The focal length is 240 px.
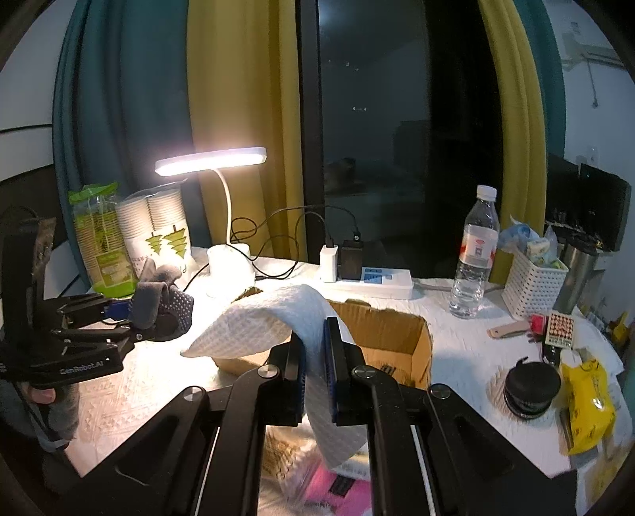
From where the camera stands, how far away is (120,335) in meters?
0.126

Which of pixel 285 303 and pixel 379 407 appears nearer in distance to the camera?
pixel 379 407

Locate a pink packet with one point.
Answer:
(333, 484)

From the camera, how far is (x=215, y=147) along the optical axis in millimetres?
513

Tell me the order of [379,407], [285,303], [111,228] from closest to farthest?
[379,407] < [285,303] < [111,228]

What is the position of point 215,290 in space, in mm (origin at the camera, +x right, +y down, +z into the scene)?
(-196, 62, 461)

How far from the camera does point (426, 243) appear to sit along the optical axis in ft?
2.961

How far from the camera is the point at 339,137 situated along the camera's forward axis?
74.5 cm

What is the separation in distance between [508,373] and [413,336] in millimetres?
154

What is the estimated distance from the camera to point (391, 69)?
2.133ft

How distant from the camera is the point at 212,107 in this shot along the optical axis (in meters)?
0.463

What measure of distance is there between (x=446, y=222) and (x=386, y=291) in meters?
0.616

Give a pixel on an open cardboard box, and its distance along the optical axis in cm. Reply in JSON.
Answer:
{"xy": [397, 341], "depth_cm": 31.2}

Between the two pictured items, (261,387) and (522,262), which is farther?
(522,262)

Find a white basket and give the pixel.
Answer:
[534, 280]

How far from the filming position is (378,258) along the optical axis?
3.113 ft

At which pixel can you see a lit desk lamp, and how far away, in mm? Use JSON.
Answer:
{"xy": [229, 262], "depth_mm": 474}

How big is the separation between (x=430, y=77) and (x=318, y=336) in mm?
1014

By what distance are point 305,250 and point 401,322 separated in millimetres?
487

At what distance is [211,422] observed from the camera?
62 millimetres

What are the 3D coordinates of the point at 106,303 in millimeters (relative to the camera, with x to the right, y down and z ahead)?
(-193, 40, 165)

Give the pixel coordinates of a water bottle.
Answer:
(474,258)

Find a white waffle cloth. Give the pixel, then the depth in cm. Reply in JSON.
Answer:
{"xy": [262, 322], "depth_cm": 11.8}
